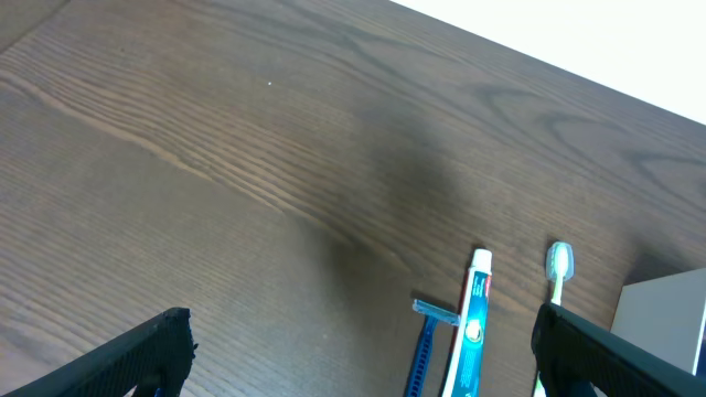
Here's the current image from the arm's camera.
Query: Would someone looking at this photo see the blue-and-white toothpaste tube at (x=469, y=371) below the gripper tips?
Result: Yes.
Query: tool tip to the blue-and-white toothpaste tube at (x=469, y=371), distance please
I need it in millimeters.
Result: 256 millimeters.
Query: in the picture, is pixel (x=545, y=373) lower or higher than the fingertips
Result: Lower.
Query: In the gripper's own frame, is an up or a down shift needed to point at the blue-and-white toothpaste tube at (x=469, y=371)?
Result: Down.
